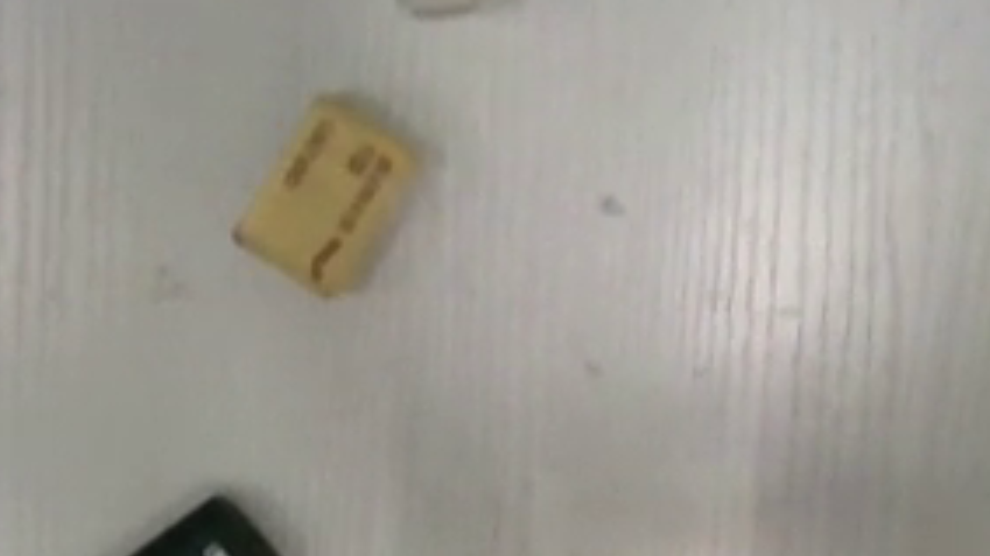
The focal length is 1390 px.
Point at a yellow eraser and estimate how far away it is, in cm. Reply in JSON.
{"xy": [320, 218], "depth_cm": 25.9}
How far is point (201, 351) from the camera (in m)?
0.277
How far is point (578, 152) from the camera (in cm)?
27.0
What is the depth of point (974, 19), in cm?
26.6
